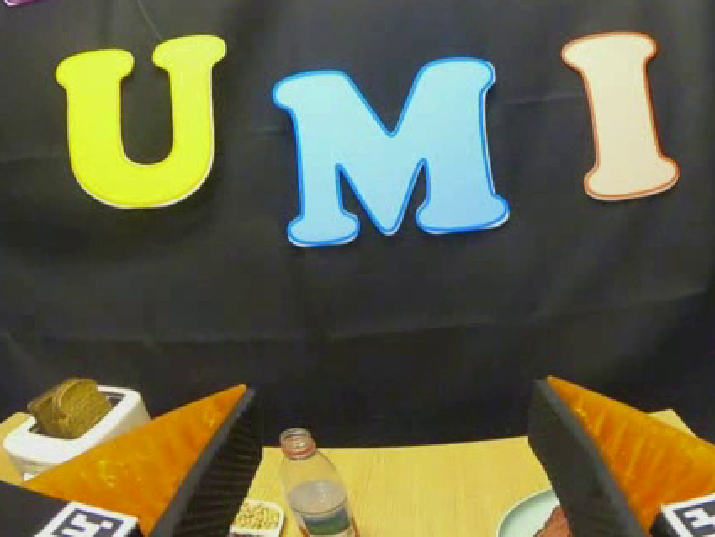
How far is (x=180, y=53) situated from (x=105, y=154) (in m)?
0.244

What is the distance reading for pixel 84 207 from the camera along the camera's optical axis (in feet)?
2.937

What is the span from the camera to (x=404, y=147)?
2.767 feet

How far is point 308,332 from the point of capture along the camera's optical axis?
912mm

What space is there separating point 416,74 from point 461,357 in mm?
537

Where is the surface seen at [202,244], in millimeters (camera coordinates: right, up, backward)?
(-264, 38, -905)

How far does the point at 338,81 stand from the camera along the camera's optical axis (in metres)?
0.838

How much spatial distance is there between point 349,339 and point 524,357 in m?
0.293

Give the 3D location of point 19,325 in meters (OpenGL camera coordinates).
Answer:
(-0.657, -0.162, -0.916)

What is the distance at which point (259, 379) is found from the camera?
3.073ft

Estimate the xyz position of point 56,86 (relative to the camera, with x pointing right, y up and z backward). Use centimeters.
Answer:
(-56.4, 34.6, -83.8)

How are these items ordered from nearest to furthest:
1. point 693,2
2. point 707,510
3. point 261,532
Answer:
point 707,510 < point 261,532 < point 693,2

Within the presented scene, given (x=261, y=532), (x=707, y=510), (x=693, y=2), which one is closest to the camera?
(x=707, y=510)

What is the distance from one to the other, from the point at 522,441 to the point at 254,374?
1.520 feet

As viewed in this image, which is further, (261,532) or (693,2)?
(693,2)

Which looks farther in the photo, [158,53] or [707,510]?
[158,53]

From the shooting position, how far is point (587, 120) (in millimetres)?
805

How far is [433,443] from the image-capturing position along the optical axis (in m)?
0.922

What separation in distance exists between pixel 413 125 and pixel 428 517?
2.153 feet

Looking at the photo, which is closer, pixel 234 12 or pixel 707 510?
pixel 707 510

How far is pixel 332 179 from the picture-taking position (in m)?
0.864

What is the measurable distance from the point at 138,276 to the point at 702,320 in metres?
1.001

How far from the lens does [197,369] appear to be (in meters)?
0.945
